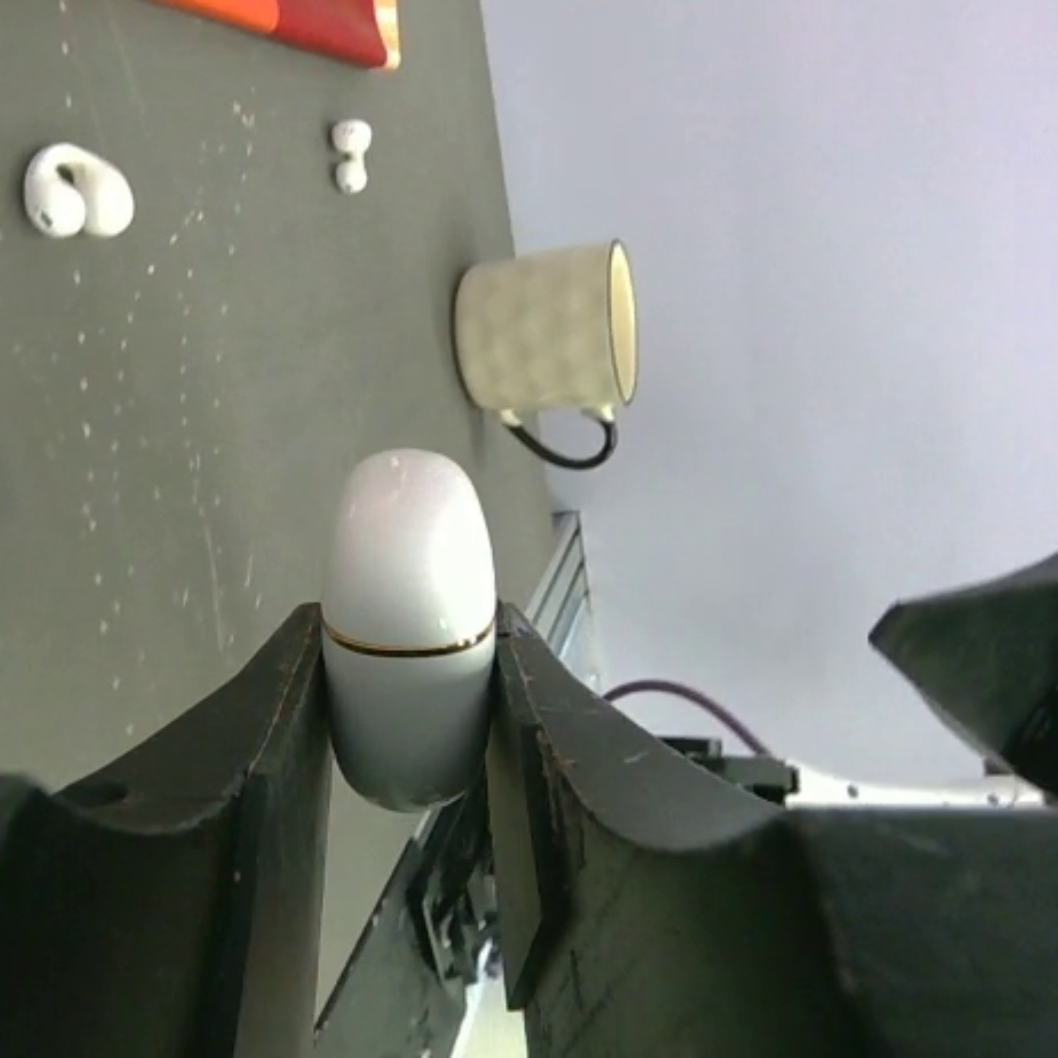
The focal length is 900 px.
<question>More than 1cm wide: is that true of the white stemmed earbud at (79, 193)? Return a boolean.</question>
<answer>True</answer>
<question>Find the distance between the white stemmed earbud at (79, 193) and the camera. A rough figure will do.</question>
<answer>~22cm</answer>
